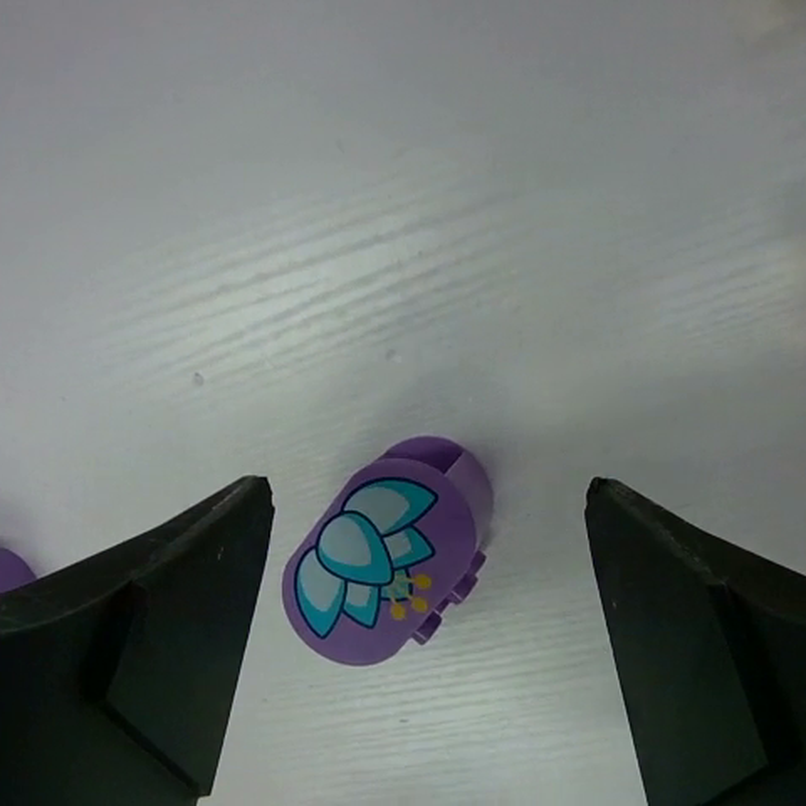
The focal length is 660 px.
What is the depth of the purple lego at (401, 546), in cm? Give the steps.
True size ≈ 7.0 cm
Edge pixels: (320, 654), (472, 453)
Size in pixels = √((472 − 320)² + (654 − 453)²) = 252 px
Distance = focal length × true size ÷ size in pixels = 660 × 7.0 ÷ 252 = 18.3 cm
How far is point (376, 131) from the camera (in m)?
0.192
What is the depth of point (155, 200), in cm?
21.1
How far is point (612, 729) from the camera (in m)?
0.199
